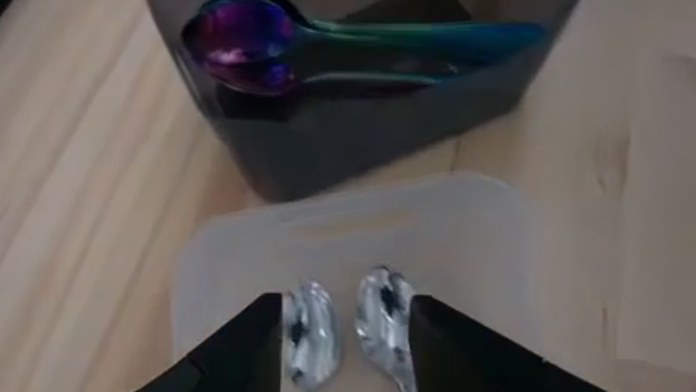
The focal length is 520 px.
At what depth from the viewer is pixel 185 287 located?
271 mm

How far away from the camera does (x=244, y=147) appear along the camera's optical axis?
0.857 feet

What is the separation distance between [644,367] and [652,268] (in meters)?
0.049

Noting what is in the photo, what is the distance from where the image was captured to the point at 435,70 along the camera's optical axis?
31.6 cm

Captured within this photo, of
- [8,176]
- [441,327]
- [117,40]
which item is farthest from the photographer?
[117,40]

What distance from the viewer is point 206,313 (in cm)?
26.3

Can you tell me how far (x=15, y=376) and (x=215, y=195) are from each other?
0.146m

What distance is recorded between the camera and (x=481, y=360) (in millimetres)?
75

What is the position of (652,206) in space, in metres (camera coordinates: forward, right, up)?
(0.272, 0.153, -0.006)

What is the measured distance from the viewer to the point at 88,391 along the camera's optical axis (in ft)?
0.812

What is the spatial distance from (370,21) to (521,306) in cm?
20.6

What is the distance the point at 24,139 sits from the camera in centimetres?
33.8

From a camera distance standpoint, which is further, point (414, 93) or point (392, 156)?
point (392, 156)

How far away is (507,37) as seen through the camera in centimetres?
28.3

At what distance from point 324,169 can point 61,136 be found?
19.0 centimetres

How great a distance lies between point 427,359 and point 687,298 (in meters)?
0.210

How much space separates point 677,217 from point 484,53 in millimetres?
130

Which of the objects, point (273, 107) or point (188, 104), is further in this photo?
point (188, 104)

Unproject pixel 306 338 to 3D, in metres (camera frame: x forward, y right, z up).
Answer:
(0.241, -0.020, -0.068)

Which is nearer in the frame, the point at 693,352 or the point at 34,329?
the point at 693,352

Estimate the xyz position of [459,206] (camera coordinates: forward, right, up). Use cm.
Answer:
(28.1, 5.9, -0.6)

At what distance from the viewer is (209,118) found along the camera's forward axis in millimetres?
252

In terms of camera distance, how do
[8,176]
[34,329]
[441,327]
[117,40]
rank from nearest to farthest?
[441,327] < [34,329] < [8,176] < [117,40]
